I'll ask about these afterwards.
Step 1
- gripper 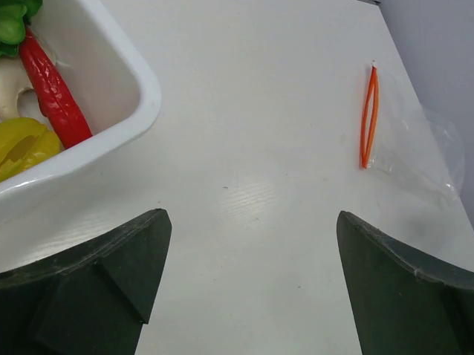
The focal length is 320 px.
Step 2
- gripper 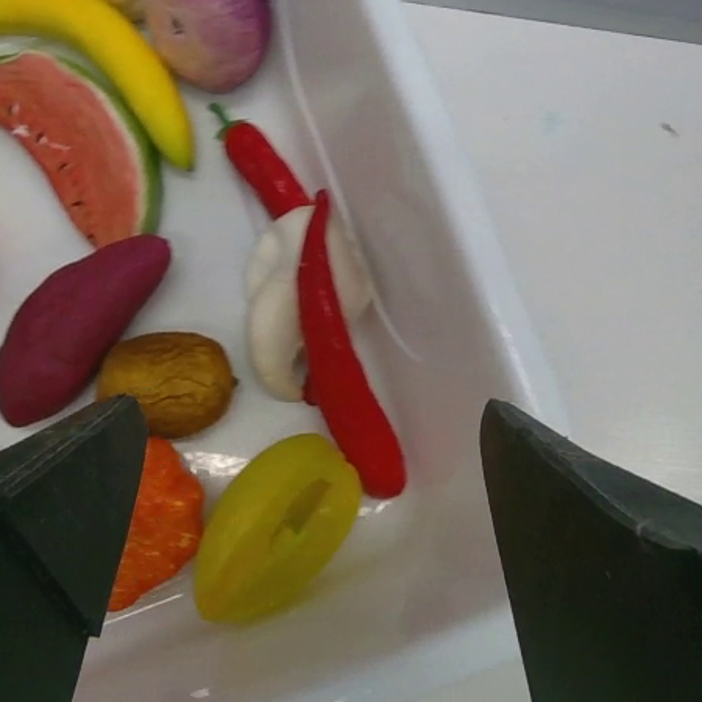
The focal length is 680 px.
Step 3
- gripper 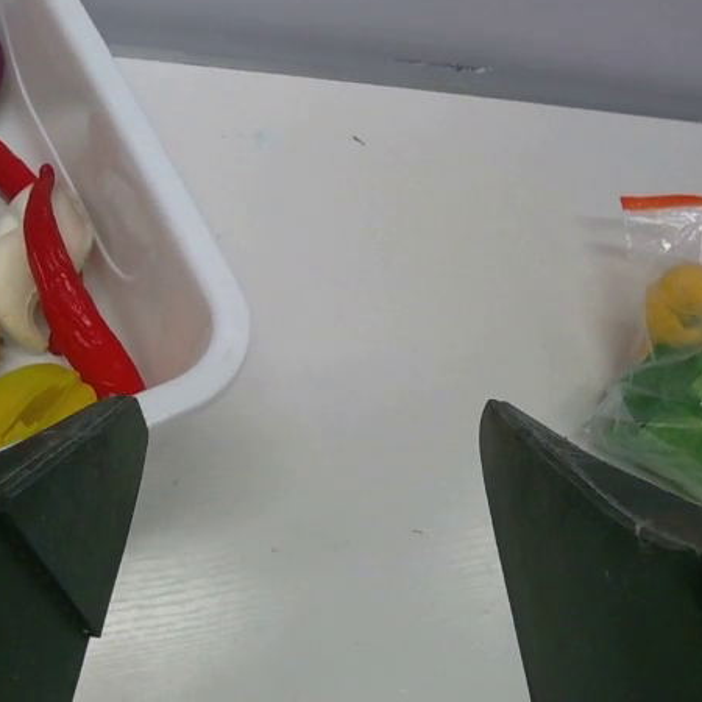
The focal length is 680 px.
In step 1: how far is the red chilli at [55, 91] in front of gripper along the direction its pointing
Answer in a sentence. The red chilli at [55, 91] is 17.4 centimetres ahead.
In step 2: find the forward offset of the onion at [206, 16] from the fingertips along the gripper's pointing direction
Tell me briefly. 26.7 centimetres more.
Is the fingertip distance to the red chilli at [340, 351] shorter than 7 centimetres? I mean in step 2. no
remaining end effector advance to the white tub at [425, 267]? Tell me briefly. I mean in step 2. 12.0 centimetres along the approach axis.
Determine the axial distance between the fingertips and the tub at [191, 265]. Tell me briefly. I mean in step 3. Something like 12.9 centimetres.
